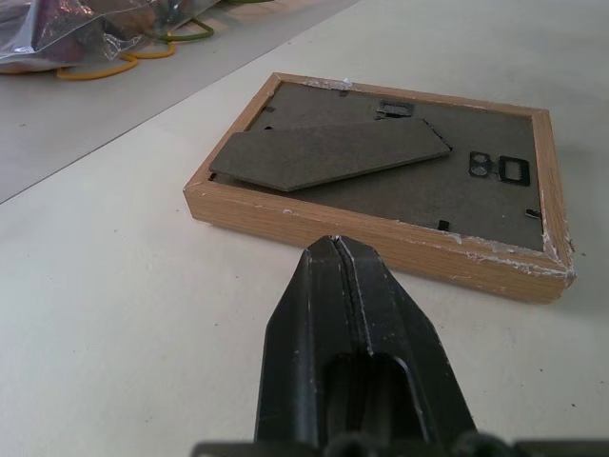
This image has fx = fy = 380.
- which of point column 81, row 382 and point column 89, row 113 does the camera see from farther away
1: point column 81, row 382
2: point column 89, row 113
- 2: point column 89, row 113
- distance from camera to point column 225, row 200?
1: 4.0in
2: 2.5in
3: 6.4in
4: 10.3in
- 3: 6.4in
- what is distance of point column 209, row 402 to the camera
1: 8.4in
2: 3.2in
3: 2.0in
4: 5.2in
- 4: 5.2in
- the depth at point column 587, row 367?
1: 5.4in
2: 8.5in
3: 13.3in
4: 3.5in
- 1: 5.4in
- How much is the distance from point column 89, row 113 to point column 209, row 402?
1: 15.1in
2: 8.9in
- 2: 8.9in
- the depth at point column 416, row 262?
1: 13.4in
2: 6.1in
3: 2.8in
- 2: 6.1in
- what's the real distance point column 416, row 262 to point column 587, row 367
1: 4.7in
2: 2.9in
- 2: 2.9in
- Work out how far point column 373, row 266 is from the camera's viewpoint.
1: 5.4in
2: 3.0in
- 2: 3.0in
